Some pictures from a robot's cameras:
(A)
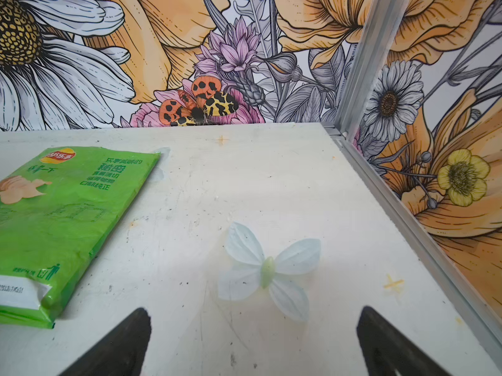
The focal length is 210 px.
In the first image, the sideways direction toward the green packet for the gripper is left.
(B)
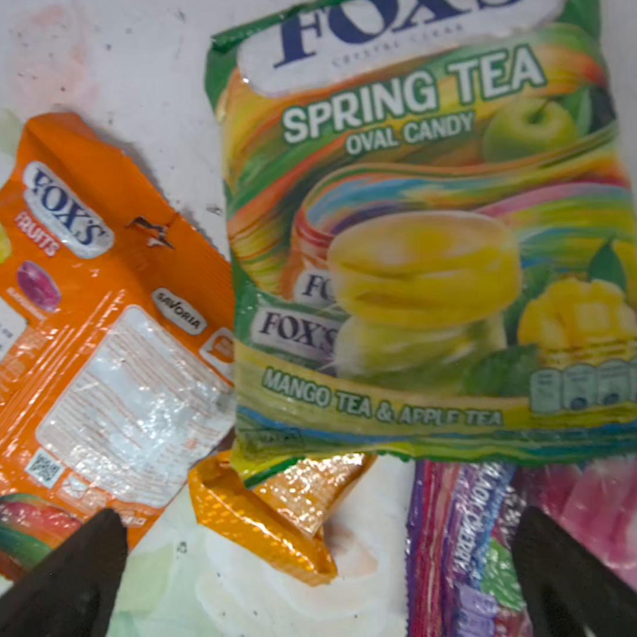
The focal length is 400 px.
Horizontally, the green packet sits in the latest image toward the right.
